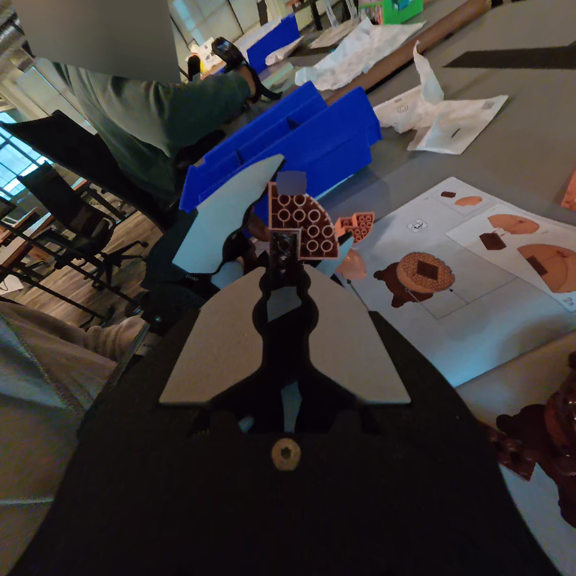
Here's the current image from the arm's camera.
The nearer to the camera, of the spot at [259, 242] and the plate at [311, 218], is the plate at [311, 218].
In the real scene, the dark brown brick assembly at [545, 442] and the green sleeve at [140, 118] are separated by 88.7cm, point to point.
The distance from the camera to the spot at [296, 49] is 108.2cm.
Comparing the spot at [225, 294] and the open instruction booklet at [467, 327], the smaller distance from the camera belongs to the spot at [225, 294].
From the viewpoint of this photo, the dark brown brick assembly at [545, 442] is 13.9cm away.
The z-distance from the camera to the green sleeve at [140, 118] is 62.1cm.
